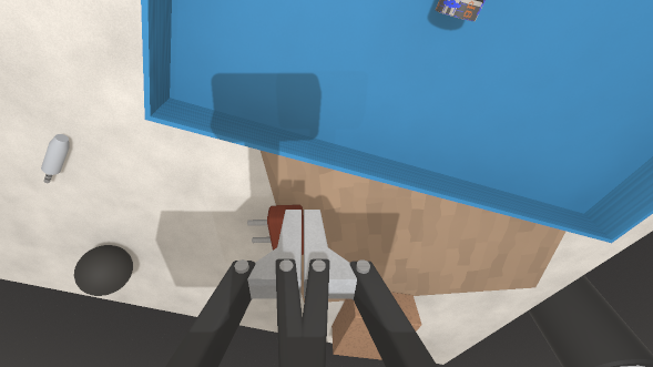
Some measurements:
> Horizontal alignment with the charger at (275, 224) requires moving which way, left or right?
left
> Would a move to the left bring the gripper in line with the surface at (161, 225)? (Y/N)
Y
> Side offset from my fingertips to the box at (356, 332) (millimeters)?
48 right
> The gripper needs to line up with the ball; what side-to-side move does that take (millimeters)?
152 left
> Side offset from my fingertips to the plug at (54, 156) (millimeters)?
158 left
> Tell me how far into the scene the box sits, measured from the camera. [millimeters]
272
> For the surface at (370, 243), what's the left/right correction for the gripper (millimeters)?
56 right
